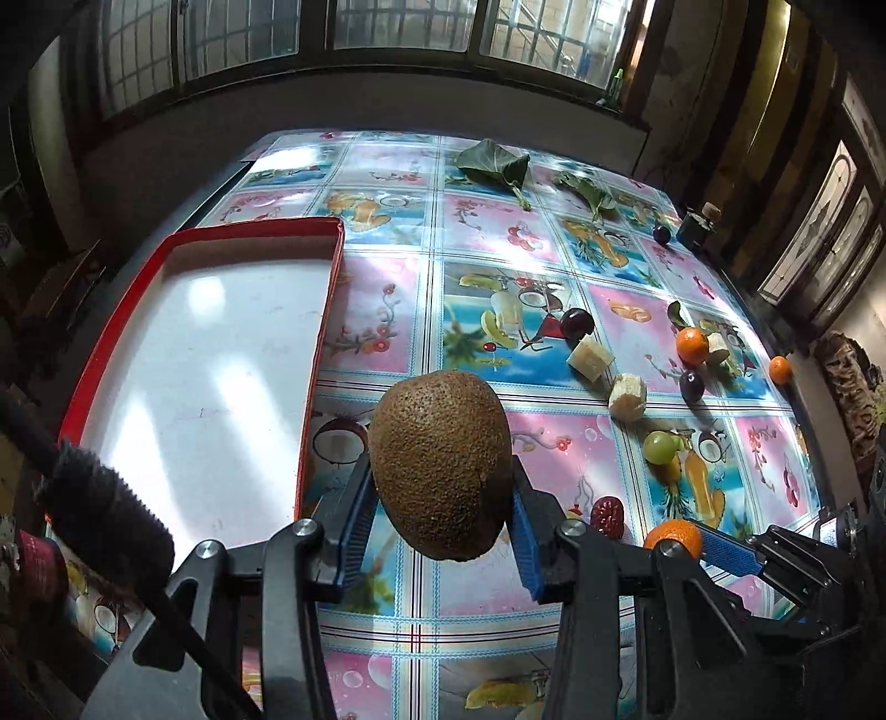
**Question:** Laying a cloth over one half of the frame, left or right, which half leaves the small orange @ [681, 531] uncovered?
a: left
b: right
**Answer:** a

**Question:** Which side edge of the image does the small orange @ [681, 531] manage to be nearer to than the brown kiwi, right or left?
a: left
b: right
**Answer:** b

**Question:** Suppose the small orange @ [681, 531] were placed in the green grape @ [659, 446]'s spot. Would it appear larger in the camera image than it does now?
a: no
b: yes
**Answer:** a

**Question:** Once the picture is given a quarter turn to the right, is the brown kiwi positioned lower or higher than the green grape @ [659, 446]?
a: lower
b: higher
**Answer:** b

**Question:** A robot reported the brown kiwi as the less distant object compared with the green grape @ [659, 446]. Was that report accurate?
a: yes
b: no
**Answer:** a

